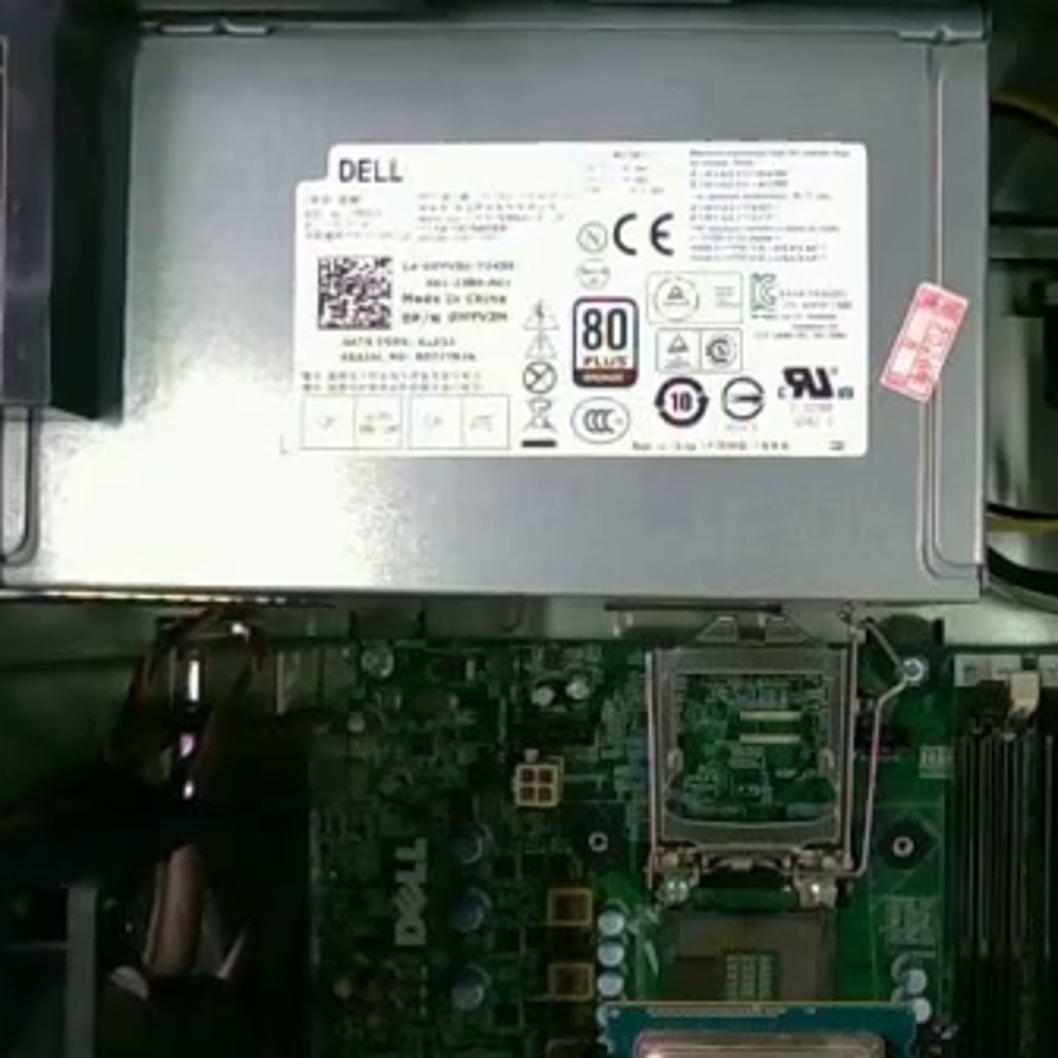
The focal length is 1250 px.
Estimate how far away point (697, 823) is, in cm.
30.6
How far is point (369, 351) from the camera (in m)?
0.168
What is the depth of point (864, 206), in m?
0.168
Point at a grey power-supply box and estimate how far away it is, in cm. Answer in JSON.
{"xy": [517, 300], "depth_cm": 16.8}
